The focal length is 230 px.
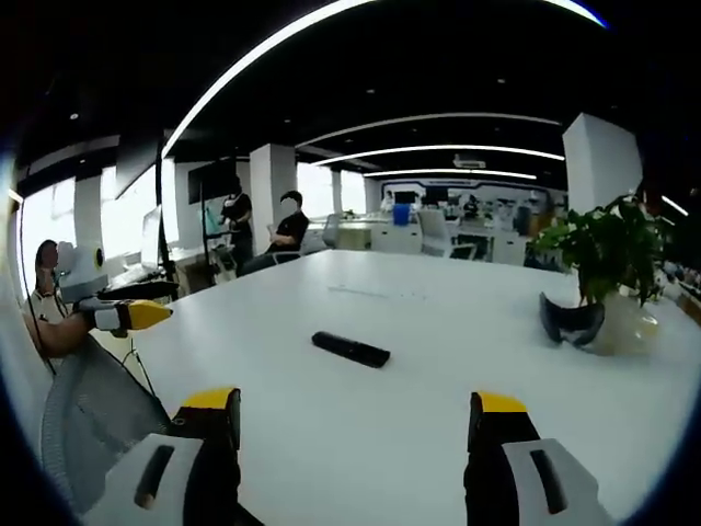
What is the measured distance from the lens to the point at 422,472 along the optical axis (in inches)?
6.45

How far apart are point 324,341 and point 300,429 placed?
19.0 cm

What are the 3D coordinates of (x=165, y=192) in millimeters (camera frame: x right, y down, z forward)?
(-3200, -1550, 2785)

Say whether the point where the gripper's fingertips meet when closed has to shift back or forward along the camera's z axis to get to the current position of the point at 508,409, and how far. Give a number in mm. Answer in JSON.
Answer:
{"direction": "back", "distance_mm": 53}

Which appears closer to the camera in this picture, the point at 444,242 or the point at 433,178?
the point at 444,242

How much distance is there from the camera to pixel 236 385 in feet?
0.98

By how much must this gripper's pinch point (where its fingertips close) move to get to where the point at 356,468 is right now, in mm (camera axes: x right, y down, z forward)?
(-7, 132, 50)

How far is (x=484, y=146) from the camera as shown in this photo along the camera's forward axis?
10.915 ft

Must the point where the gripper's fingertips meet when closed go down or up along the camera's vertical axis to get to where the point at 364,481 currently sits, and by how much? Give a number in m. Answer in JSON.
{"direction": "down", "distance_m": 0.137}

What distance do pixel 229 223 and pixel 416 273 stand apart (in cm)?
223.1

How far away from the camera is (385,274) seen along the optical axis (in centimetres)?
84.2

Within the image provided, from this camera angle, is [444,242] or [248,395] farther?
[444,242]

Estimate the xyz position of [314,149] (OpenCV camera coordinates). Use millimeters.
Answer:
(-813, -2879, 4380)

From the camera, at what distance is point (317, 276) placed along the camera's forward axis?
84.6 centimetres

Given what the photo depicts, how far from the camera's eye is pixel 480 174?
15.378 feet

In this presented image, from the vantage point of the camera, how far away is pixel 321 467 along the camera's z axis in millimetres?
180

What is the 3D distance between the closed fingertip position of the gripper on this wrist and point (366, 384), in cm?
20.2

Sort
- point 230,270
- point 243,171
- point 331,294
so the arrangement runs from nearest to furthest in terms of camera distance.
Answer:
point 331,294, point 230,270, point 243,171

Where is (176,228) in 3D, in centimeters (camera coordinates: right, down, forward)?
(-309.4, -95.4, 314.3)

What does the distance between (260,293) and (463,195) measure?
535.1 cm

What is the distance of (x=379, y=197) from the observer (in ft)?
19.15

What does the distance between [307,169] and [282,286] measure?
16.203 feet

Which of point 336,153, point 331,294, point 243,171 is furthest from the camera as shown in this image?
point 336,153

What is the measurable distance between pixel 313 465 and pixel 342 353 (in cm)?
20.8

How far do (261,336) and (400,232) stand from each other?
8.261 ft

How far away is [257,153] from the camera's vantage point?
3.44 meters

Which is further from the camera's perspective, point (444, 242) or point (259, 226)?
point (259, 226)
